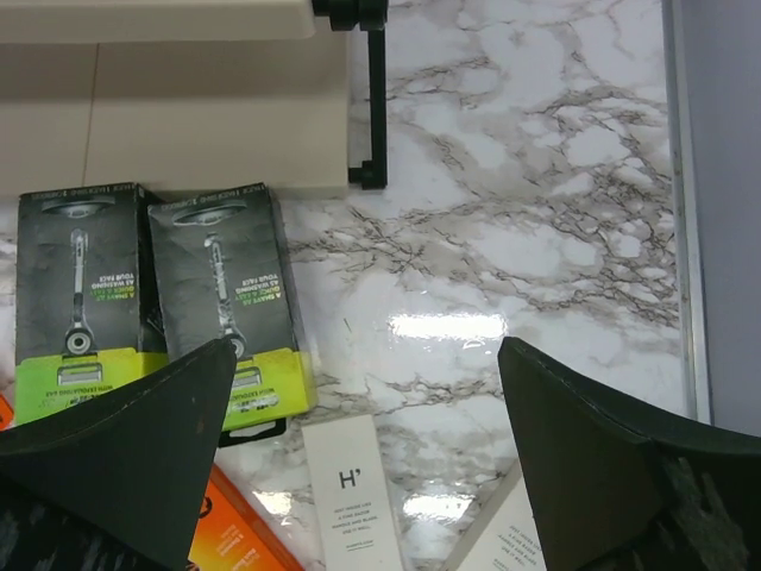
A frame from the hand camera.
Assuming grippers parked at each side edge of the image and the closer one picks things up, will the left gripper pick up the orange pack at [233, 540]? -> yes
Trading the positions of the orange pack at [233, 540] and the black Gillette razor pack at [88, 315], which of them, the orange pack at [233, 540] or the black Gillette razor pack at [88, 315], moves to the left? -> the orange pack
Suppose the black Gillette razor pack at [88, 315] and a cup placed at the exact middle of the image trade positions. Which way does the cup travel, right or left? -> left
